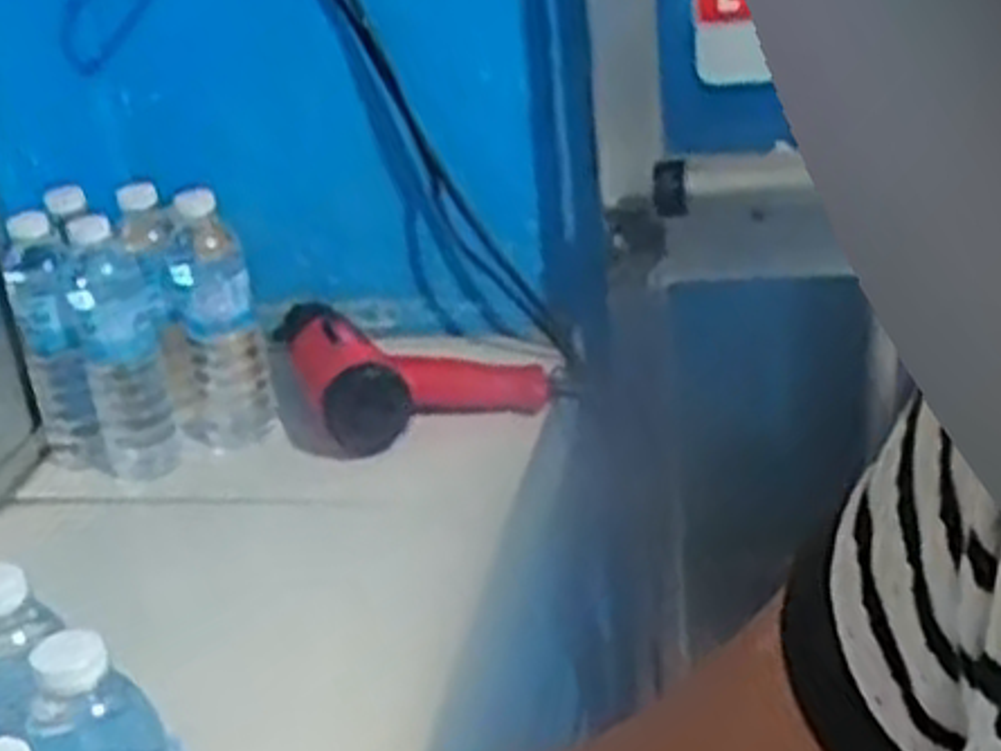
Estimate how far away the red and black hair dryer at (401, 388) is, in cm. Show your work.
Edges: (273, 332), (544, 407)
Actual size ~ 23.4 cm
Size in pixels = sqrt((544 - 273)**2 + (407 - 332)**2) = 281 px
Focal length ~ 1470 px
Depth = focal length * actual size / size in pixels = 1470 * 23.4 / 281 = 122.4 cm
